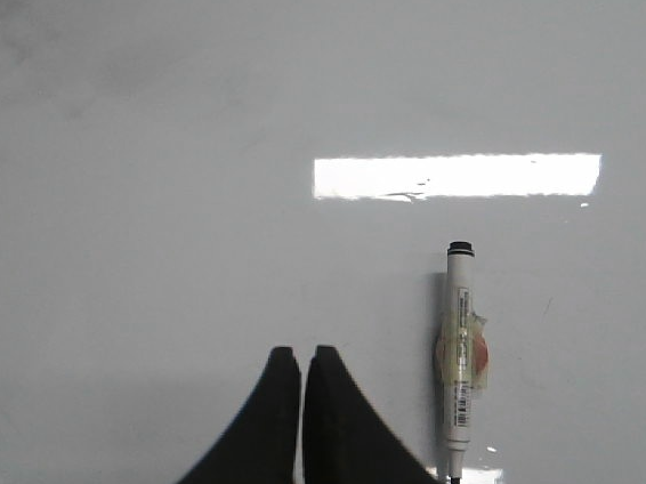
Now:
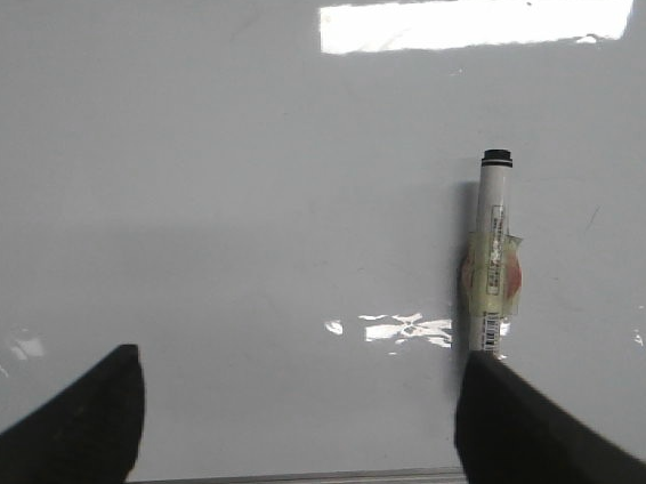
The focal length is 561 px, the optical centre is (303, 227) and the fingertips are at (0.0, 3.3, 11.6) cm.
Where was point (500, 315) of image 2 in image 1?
[470, 384]
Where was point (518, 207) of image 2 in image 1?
[483, 294]
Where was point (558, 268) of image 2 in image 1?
[520, 349]
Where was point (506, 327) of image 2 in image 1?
[477, 402]
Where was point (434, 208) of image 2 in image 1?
[410, 293]
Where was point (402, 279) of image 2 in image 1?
[383, 354]
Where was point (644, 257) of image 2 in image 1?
[595, 340]
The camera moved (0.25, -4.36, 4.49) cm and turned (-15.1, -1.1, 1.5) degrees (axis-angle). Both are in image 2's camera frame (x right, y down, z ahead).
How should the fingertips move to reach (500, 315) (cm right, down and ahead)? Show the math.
Same point in image 1: (470, 384)
Lens distortion: small
Corrected for the turn = (470, 384) rotated by (15.1, 1.1, -1.5) degrees = (478, 228)
Disparity in y = 228 - 315 = -87 px
Pixels from centre = 228 - 227 = 1 px
Depth = (focal length · move down - pixels from centre · move ahead) / disparity = (561 · (-4.36) - 1 · 4.49) / (-87) = (-2445.96 - 4.49) / (-87) = -2450.45 / (-87) = 28.2 cm
Right of the camera = (x - centre x) · depth / focal length = (500 - 303) · 28.2 / 561 = 9.9 cm
Down from the camera = (y - centre y) · depth / focal length = (315 - 227) · 28.2 / 561 = 4.4 cm
Offset = (right, down, depth) - fingertips = (9.9, 4.4, 28.2) - (0.0, 3.3, 11.6) = (9.9, 1.1, 16.6) cm
Between the fingers? no
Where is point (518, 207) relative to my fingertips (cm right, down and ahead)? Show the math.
Same point in image 1: (483, 294)
Lens distortion: small
Corrected for the turn = (483, 294) rotated by (15.1, 1.1, -1.5) degrees = (496, 140)
Disparity in y = 140 - 207 = -67 px
Pixels from centre = 140 - 227 = -87 px
Depth = (focal length · move down - pixels from centre · move ahead) / disparity = (561 · (-4.36) - (-87) · 4.49) / (-67) = (-2445.96 - (-390.63)) / (-67) = -2055.33 / (-67) = 30.7 cm
Right of the camera = (x - centre x) · depth / focal length = (518 - 303) · 30.7 / 561 = 11.8 cm
Down from the camera = (y - centre y) · depth / focal length = (207 - 227) · 30.7 / 561 = -1.1 cm
Offset = (right, down, depth) - fingertips = (11.8, -1.1, 30.7) - (0.0, 3.3, 11.6) = (11.8, -4.4, 19.1) cm
Between the fingers? no
